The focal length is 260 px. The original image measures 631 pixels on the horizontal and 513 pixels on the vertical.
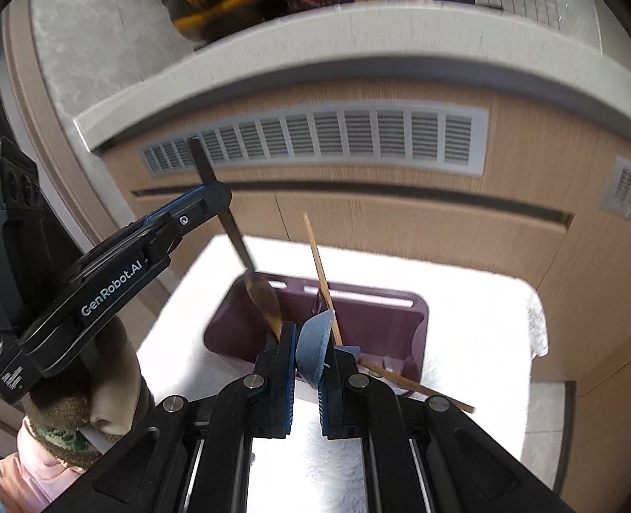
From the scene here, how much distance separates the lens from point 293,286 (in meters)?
0.244

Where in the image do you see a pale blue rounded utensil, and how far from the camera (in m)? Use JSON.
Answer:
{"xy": [314, 349], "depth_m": 0.089}

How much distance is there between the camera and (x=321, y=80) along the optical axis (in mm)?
244

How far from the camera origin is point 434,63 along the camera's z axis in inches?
7.37

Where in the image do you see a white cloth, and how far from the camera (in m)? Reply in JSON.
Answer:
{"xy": [469, 322], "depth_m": 0.285}

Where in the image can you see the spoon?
(239, 236)

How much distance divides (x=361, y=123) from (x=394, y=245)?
0.609 ft

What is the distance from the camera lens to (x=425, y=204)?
1.031 feet

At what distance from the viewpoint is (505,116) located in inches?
7.48

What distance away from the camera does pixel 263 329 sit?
303 mm

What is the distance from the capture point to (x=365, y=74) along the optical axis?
0.224 meters

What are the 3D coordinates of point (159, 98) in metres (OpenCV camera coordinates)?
(-0.231, -0.239, 0.289)

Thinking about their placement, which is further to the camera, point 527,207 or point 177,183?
point 177,183

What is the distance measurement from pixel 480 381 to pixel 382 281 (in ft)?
0.632

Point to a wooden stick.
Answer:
(320, 270)

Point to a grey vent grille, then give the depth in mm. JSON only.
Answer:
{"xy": [328, 138], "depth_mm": 297}

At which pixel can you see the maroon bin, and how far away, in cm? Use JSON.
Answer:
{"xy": [384, 313], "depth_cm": 21.6}

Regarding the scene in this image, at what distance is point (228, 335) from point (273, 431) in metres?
0.201

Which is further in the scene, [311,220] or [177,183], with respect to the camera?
[177,183]

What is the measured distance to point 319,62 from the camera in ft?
0.748

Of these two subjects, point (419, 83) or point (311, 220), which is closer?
point (419, 83)

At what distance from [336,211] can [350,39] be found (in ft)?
0.787

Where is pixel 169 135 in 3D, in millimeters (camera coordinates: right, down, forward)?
(-251, -213, 372)
